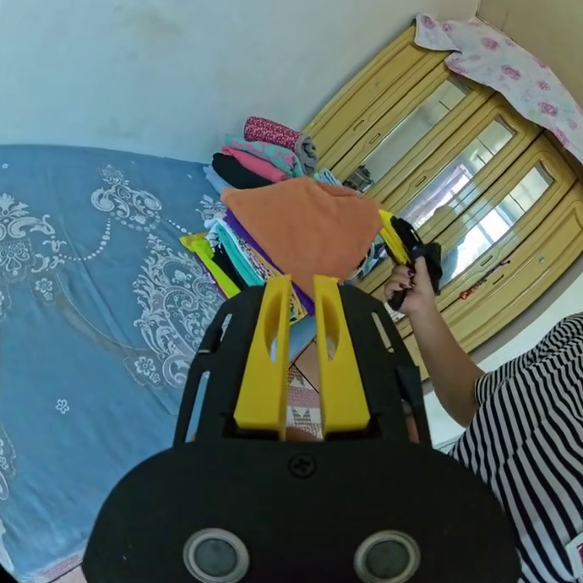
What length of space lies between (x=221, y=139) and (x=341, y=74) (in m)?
1.197

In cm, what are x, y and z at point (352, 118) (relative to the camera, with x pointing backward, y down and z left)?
(-159.4, -140.2, -48.2)

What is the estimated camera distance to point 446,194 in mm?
1486

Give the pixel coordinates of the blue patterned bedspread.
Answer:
(29, 296)

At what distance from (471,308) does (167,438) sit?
2.085m

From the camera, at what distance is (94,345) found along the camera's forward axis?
1.357 feet

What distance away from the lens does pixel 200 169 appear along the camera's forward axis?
134.1 cm

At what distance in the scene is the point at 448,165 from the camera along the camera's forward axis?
4.613 feet

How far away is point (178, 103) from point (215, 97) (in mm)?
232

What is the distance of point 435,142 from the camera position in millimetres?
1391

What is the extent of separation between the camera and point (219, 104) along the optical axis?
1120 mm

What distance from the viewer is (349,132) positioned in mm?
1630

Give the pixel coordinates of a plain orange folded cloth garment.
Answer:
(303, 225)

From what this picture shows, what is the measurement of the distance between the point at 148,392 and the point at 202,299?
342 mm

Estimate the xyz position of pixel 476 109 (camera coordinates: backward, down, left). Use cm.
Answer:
(-114.2, -140.1, -139.8)

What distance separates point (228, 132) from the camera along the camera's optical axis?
136.2 centimetres

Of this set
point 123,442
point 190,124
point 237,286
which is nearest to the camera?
point 123,442

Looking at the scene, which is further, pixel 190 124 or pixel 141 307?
pixel 190 124

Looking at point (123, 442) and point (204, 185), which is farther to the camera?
point (204, 185)
